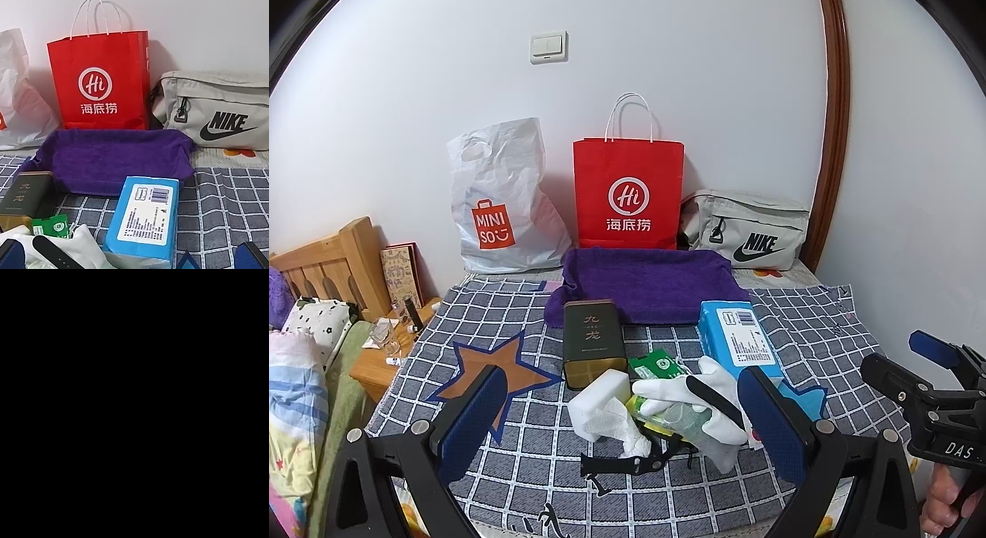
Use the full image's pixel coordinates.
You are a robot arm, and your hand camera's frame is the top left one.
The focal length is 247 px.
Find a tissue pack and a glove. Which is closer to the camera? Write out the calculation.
Tissue pack: pixel (145, 219), depth ≈ 33.8 cm
Glove: pixel (81, 259), depth ≈ 27.6 cm
Compare the depths: 27.6 < 33.8
Answer: glove
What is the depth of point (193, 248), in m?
0.359
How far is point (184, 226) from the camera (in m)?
0.394
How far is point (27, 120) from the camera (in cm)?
58.7
